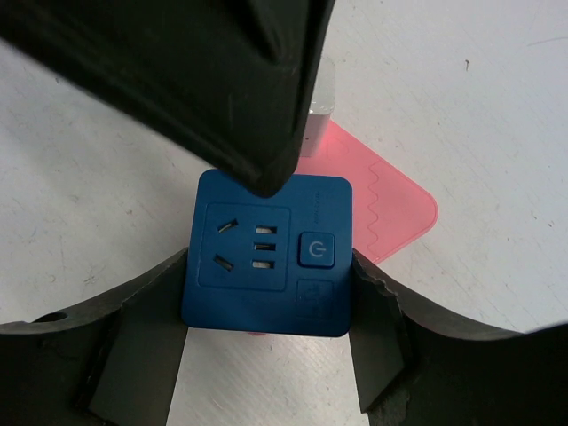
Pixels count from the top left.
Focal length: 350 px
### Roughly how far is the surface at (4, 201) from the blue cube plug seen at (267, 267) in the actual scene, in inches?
Estimated: 6.7 inches.

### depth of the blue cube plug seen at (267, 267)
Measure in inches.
About 4.8 inches.

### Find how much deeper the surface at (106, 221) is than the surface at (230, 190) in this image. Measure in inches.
That's about 3.0 inches.

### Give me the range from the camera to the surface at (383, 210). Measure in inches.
Estimated at 7.7 inches.

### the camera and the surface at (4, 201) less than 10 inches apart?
Yep.

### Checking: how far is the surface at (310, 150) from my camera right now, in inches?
Roughly 7.8 inches from the viewpoint.

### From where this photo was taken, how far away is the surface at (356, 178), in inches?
Maybe 7.9 inches.

